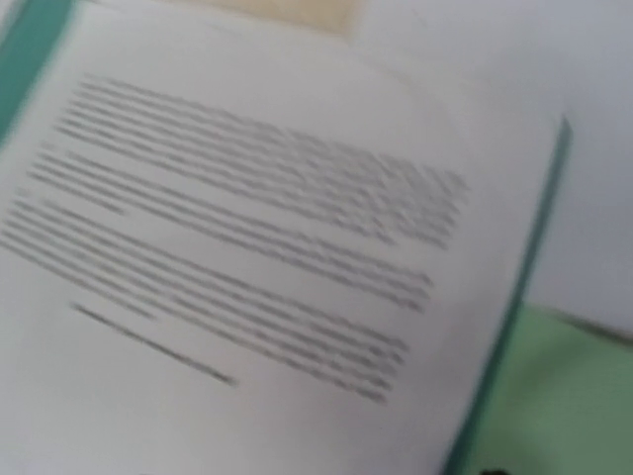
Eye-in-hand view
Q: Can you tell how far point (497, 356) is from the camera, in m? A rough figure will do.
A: about 0.15 m
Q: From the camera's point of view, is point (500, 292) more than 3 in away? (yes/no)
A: yes
